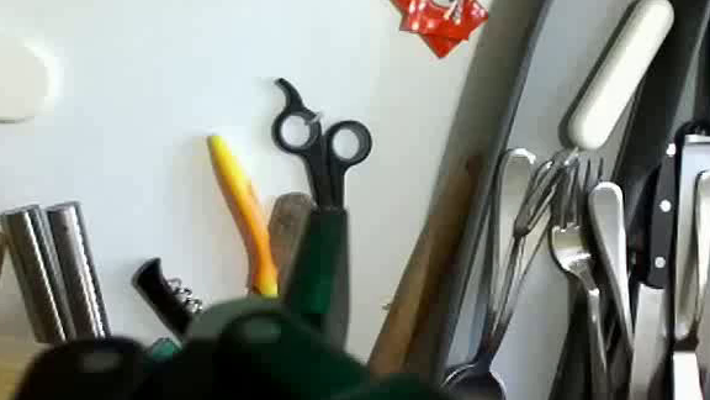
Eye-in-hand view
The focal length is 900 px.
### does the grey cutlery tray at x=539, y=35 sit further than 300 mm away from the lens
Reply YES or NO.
YES

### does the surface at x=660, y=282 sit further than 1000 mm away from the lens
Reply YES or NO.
NO

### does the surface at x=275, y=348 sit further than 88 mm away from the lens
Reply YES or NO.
YES

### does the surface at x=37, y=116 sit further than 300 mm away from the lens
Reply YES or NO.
YES

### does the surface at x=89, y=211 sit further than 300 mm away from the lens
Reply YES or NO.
YES

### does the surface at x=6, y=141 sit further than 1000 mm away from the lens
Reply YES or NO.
NO

